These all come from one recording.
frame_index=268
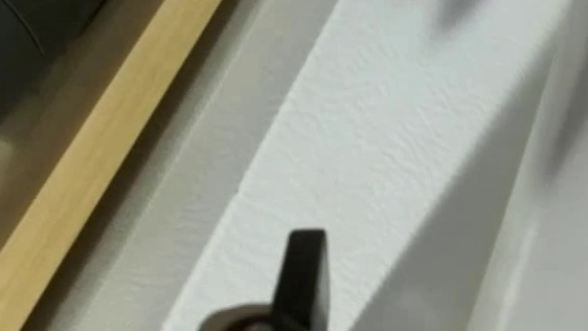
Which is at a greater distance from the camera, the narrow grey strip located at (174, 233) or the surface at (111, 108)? the surface at (111, 108)
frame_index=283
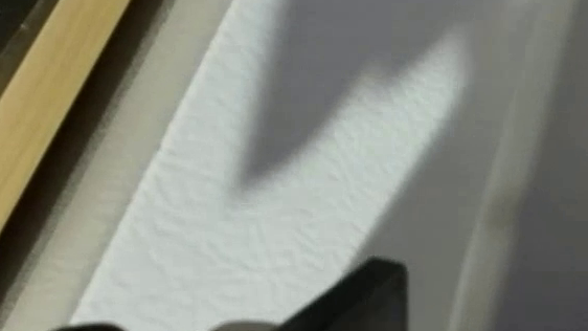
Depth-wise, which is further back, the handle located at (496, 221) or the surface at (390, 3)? the surface at (390, 3)
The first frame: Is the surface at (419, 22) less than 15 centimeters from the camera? no
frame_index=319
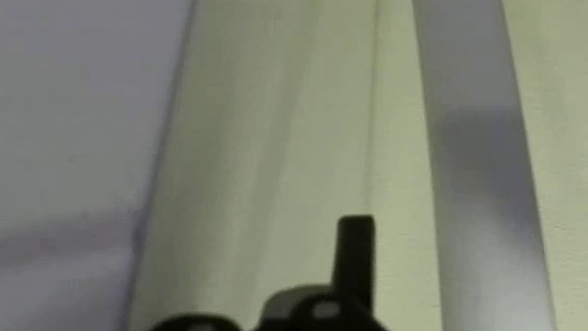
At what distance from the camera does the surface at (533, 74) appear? 96.3 centimeters
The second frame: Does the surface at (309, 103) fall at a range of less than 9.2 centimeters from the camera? no
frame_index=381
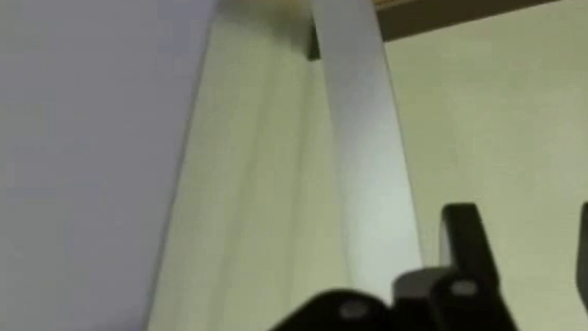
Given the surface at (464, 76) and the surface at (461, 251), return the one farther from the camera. the surface at (464, 76)
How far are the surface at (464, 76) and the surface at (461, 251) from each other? 105.1 centimeters
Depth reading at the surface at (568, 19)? 116.3 centimeters
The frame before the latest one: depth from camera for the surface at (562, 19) 98.9 centimeters
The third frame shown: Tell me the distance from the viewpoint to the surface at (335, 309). 12.1 centimeters
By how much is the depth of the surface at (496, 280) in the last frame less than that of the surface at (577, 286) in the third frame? 67.3 centimeters
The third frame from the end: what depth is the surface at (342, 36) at 17.3 centimeters
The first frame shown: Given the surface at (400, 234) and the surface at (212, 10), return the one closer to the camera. the surface at (400, 234)
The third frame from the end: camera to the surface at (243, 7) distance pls 16.6 centimeters
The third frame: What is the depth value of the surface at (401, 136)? 99.1 centimeters
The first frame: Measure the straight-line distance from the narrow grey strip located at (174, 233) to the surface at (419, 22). 9.2 centimeters
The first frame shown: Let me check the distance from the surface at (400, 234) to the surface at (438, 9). 6.9 centimeters
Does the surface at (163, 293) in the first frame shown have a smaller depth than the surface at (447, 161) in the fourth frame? yes
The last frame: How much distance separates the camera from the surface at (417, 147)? 109.6 centimeters
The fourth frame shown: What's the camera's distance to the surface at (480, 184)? 101.9 centimeters
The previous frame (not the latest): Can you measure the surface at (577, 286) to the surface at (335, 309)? 75.3 centimeters
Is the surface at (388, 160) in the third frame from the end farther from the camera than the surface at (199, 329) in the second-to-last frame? yes
